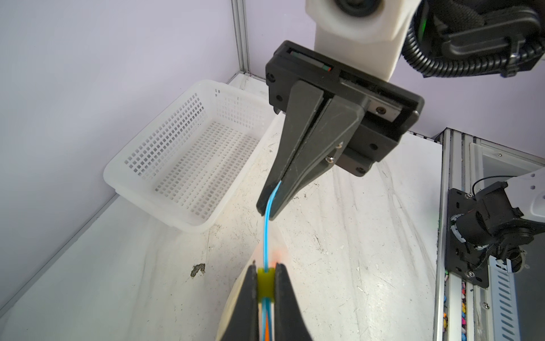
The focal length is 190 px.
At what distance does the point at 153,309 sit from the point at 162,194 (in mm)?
223

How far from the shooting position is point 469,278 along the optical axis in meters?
0.379

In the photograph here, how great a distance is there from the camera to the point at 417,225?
44.0 centimetres

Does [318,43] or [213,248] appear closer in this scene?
[318,43]

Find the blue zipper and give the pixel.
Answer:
(266, 236)

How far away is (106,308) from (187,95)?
46.4 centimetres

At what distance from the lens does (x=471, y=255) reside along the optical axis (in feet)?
1.289

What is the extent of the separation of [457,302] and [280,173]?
1.626 feet

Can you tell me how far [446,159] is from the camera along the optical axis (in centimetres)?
53.5

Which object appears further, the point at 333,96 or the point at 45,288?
the point at 45,288

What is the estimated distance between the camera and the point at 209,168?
51.1 centimetres

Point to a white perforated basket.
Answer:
(159, 206)

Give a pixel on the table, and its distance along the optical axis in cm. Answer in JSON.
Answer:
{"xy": [354, 250], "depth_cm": 41.2}

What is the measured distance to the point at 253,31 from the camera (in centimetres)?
66.6

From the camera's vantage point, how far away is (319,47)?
13.7 centimetres

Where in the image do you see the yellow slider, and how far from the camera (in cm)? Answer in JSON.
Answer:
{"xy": [266, 284], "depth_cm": 8.6}

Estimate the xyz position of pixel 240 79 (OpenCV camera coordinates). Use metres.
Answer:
(-0.103, -0.309, 0.720)

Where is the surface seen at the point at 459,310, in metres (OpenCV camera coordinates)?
(0.361, 0.250, 0.360)

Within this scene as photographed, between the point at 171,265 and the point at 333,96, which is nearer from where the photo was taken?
the point at 333,96

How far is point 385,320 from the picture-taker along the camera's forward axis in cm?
35.0

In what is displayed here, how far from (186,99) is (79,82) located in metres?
0.207
